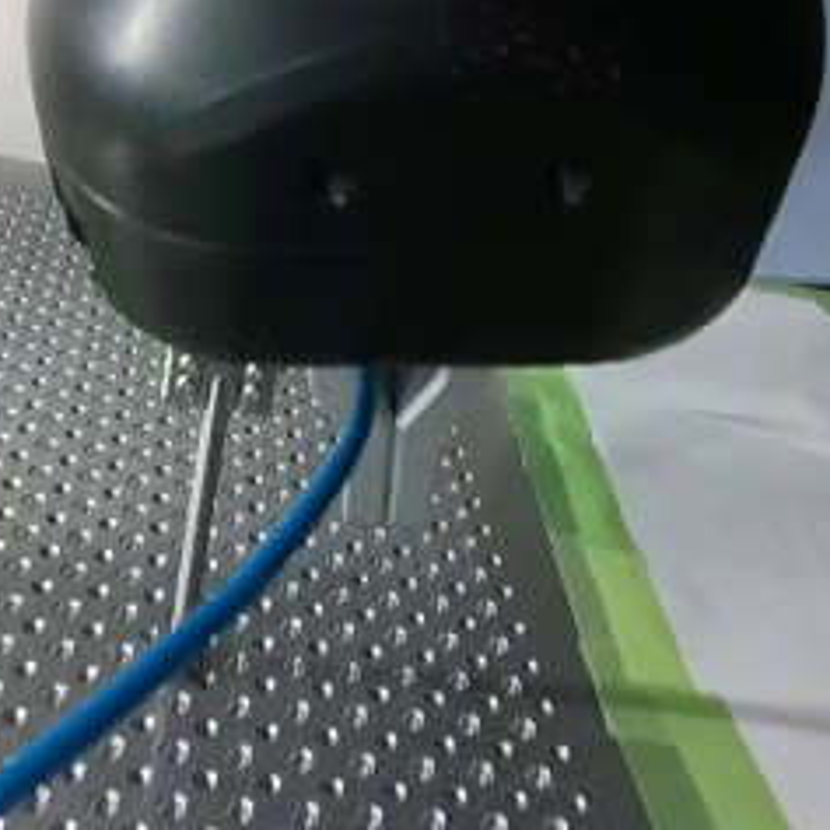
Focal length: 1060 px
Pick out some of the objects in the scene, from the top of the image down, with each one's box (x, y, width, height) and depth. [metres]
- green tape: [508, 371, 280, 459], 0.372 m
- metal rod: [172, 375, 70, 252], 0.332 m

